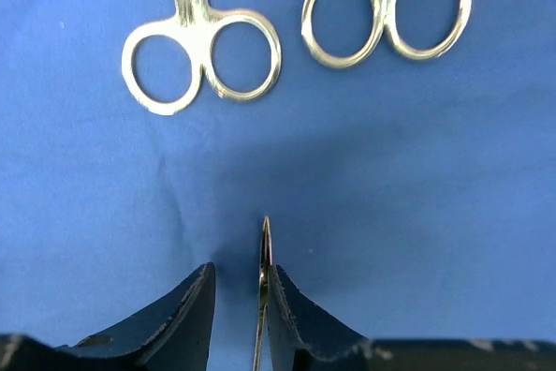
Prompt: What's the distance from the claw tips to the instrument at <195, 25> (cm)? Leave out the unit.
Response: 9.0

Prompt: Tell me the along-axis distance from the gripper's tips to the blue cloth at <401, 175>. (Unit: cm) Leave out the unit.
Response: 2.3

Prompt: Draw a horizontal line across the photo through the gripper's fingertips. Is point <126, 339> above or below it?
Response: Below.

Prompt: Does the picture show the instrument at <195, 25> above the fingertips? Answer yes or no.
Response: Yes.

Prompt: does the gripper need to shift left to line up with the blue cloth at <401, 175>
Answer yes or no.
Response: No.

